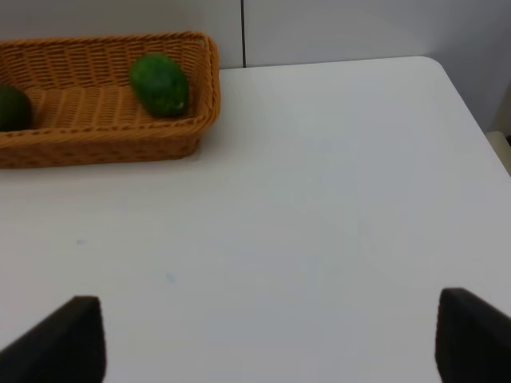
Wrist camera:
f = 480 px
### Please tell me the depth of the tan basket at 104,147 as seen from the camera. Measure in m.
around 0.514m

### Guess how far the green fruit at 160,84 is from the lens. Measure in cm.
around 55.9cm

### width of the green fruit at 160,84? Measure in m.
around 0.067m

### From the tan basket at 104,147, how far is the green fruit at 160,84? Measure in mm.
around 103mm

